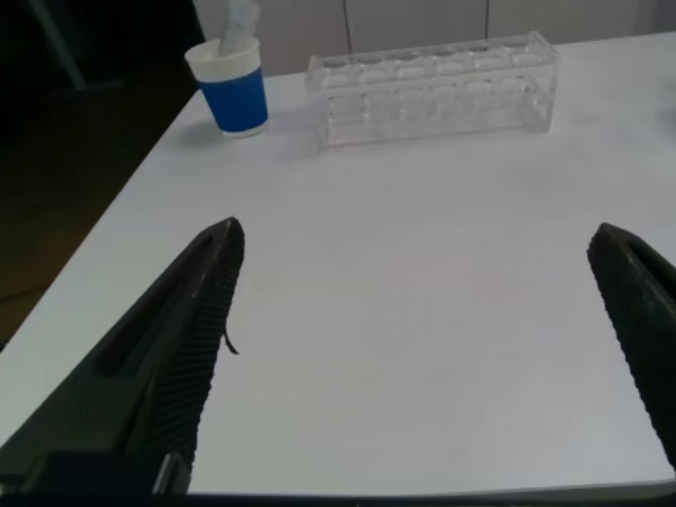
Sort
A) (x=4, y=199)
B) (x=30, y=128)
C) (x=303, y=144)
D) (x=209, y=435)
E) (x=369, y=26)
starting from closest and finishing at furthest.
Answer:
(x=209, y=435), (x=303, y=144), (x=369, y=26), (x=4, y=199), (x=30, y=128)

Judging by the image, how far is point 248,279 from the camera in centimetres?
34.5

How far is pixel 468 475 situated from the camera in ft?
0.699

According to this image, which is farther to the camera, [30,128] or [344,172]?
[30,128]

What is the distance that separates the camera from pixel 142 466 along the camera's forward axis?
0.065 metres

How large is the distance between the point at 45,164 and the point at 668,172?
273.6cm

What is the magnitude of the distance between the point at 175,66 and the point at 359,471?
3.570m

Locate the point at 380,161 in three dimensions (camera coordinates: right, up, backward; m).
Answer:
(0.042, 0.090, -0.442)

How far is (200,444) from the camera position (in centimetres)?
25.1

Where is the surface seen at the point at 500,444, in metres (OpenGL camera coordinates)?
(0.081, -0.095, -0.221)

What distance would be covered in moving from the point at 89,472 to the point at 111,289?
32.8cm

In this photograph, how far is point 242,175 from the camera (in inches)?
18.25

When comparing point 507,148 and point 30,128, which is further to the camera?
point 30,128

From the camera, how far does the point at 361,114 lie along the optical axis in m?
0.454

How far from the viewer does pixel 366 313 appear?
301mm

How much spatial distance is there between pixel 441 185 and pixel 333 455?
0.821 feet

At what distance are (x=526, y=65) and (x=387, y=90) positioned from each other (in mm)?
131

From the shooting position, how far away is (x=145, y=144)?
7.947 feet

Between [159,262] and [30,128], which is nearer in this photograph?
[159,262]

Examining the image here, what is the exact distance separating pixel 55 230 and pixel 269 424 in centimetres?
202.4

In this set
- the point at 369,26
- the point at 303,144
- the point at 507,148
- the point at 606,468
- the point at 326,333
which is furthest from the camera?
the point at 369,26

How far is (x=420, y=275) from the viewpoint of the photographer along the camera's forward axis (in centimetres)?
31.9

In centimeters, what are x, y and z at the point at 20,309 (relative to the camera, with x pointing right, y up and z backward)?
(-105.4, -18.5, -159.1)
